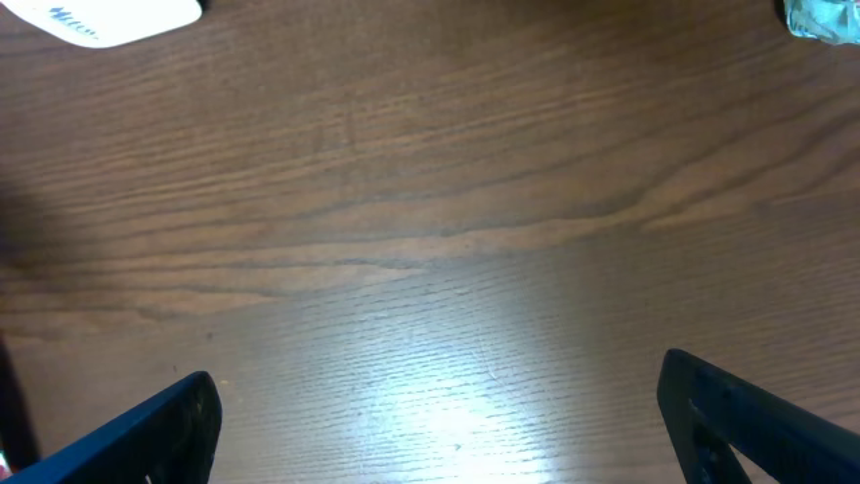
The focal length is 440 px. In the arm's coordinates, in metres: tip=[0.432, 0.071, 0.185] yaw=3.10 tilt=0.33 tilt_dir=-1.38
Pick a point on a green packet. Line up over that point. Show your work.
Green packet: at (823, 24)
Where the gripper would land: (450, 263)
Error right in the picture: about 0.199 m
Error up in the picture: about 0.137 m
Picture right, in the arm's axes = (cos(yaw), sin(yaw)) = (cos(3.10), sin(3.10)) = (-0.999, 0.042)
Picture up, in the arm's axes = (-sin(yaw), cos(yaw)) = (-0.042, -0.999)
Move = error right * picture right + error up * picture up = 0.199 * (-0.999, 0.042) + 0.137 * (-0.042, -0.999) = (-0.205, -0.129) m
Goal = tip + move = (0.432, 0.071) + (-0.205, -0.129) = (0.227, -0.058) m
Length of the move = sqrt((-0.205)^2 + (-0.129)^2) = 0.242 m
Lined up before moving (within 0.02 m)? 0.242 >= 0.02, so no
